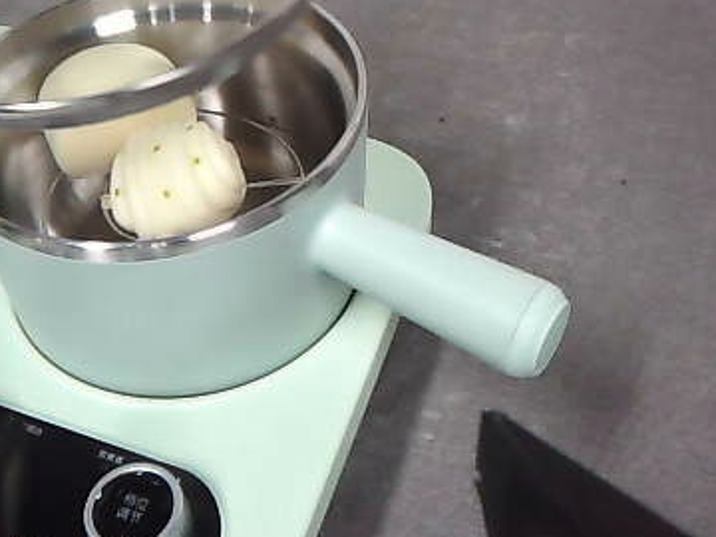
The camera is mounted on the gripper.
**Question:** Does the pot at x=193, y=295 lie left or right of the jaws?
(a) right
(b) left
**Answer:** (b)

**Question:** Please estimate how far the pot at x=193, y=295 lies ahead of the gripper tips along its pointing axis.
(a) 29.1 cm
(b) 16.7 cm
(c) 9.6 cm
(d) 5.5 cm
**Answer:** (b)

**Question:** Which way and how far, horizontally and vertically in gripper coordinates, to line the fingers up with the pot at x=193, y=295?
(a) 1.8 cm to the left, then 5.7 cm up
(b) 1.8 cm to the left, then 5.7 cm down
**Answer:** (b)

